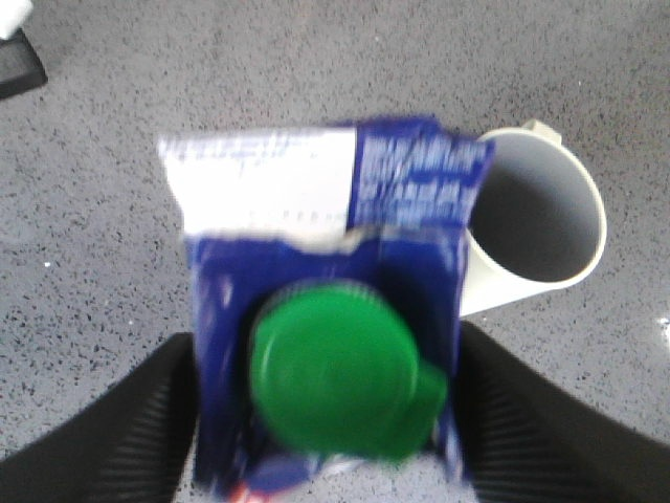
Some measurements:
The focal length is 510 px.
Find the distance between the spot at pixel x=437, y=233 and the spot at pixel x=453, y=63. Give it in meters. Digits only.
0.332
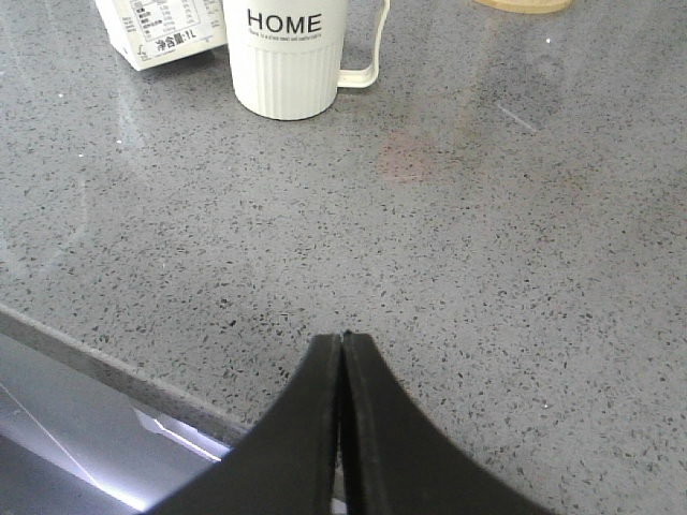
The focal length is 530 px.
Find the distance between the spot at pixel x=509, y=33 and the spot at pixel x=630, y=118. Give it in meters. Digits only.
0.132
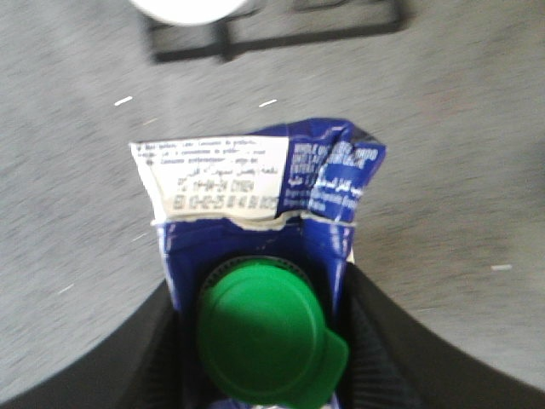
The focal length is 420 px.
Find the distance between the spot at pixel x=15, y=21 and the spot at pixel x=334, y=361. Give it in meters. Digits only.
0.402
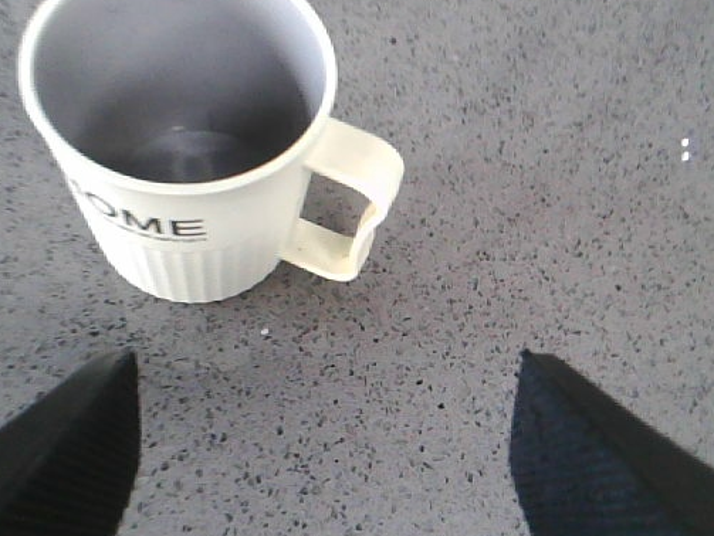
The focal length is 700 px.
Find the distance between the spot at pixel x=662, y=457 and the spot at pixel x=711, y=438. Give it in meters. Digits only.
0.219
